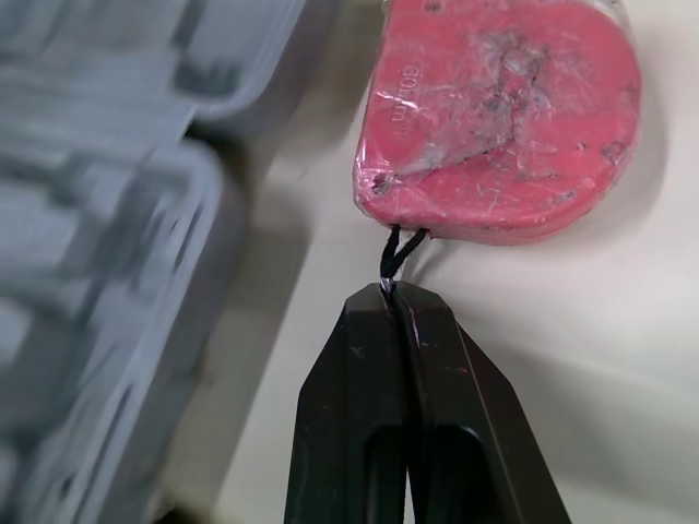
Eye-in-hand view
(1) Please compare the tape measure located at (x=502, y=131) and the spot at (x=235, y=221) and say which is nearer to the camera.
Solution: The tape measure located at (x=502, y=131).
(2) What's the camera's distance to the spot at (x=190, y=296) in centimetres?
Solution: Approx. 9.8 cm.
(3) Compare the spot at (x=377, y=393) with the spot at (x=465, y=202): which one is closer to the camera?
Solution: The spot at (x=377, y=393).
(4) Give an estimate of the distance between the spot at (x=377, y=393) and the spot at (x=30, y=305). (in centimetres)
Solution: Approx. 10.8 cm.
